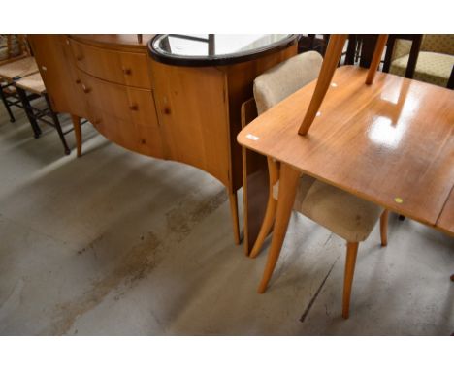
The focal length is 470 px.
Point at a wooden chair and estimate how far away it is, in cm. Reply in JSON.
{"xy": [310, 189], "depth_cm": 186.8}
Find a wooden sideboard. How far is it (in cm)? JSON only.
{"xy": [155, 99], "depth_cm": 211.4}
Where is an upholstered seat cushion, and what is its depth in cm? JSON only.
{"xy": [335, 208], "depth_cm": 177.6}
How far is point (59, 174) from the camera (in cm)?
296.2
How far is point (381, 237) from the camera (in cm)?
231.2
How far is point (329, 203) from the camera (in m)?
1.792
